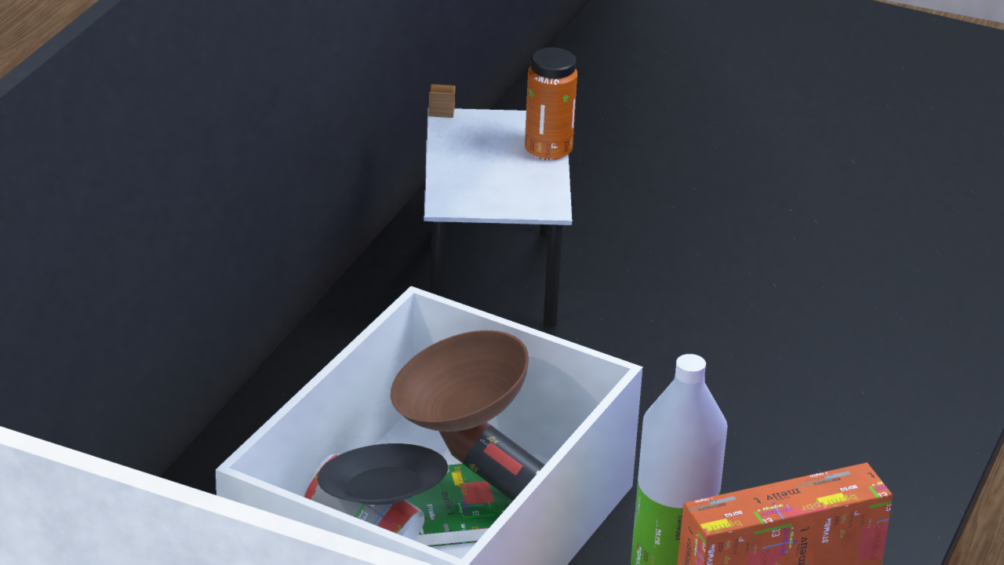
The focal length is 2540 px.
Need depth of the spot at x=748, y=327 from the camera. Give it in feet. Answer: Approximately 10.5ft
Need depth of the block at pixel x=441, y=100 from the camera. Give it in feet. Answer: Approximately 10.7ft
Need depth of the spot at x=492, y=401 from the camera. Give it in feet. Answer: Approximately 9.2ft
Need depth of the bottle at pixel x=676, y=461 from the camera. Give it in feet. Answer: Approximately 8.6ft
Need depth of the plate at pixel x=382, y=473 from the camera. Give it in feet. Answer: Approximately 9.0ft
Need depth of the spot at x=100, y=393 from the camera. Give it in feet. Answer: Approximately 9.2ft
